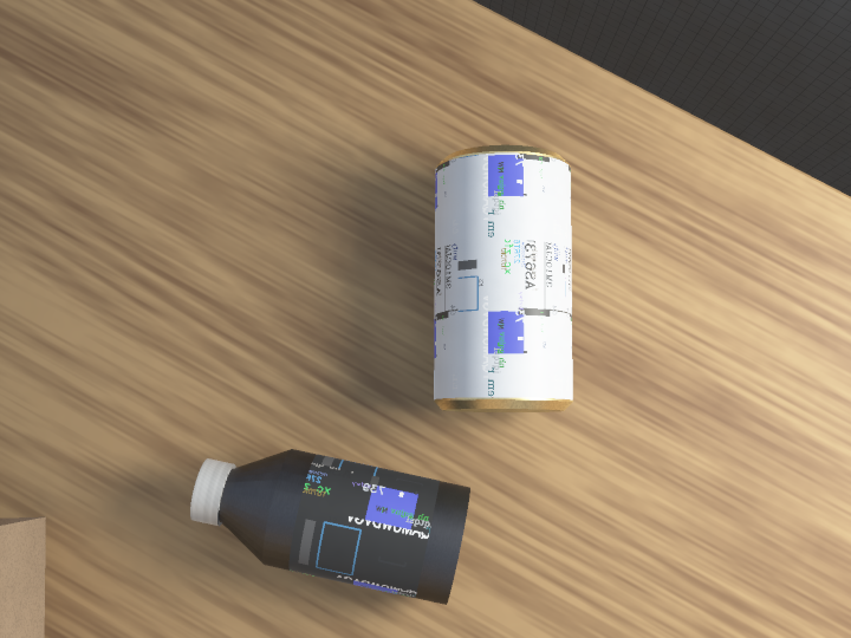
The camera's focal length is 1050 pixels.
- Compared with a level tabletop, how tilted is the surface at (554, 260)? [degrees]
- roughly 44°
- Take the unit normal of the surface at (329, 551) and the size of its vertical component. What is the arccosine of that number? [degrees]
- roughly 27°
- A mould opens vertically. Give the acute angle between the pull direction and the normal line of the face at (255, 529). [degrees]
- roughly 39°
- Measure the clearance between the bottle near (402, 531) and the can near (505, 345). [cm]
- roughly 3.3 cm
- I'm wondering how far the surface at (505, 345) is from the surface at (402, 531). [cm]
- roughly 9.6 cm
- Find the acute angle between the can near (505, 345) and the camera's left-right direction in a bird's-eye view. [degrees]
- roughly 90°
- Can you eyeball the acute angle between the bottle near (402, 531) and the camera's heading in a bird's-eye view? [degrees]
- roughly 74°
